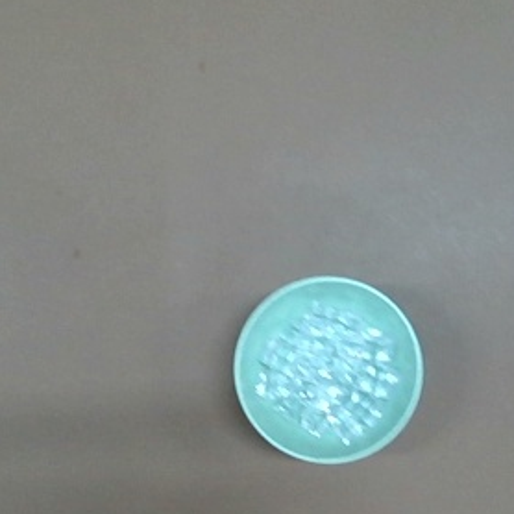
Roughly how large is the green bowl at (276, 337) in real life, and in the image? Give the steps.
True size ≈ 13.8 cm
Edge pixels: (329, 276), (329, 463)
Size in the image = 463 - 276 = 187 px
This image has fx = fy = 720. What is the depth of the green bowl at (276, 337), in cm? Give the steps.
Distance = focal length * true size / size in the image = 720 * 13.8 / 187 = 53.1 cm
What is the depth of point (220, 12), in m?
0.553
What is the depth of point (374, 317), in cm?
54.4
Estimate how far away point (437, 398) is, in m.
0.569
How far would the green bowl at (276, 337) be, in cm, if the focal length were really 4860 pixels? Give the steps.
Distance = focal length * true size / size in the image = 4860 * 13.8 / 187 = 358.7 cm
